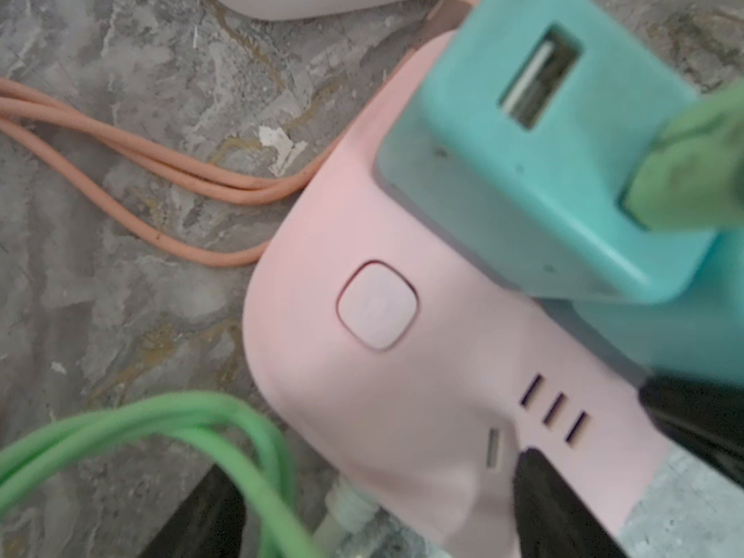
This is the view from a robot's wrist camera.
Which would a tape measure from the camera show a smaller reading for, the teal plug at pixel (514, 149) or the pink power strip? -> The teal plug
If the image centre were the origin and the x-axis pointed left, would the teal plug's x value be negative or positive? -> Negative
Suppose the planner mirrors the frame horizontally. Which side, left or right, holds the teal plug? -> Left
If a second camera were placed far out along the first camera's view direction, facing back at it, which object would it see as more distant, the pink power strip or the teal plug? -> The teal plug
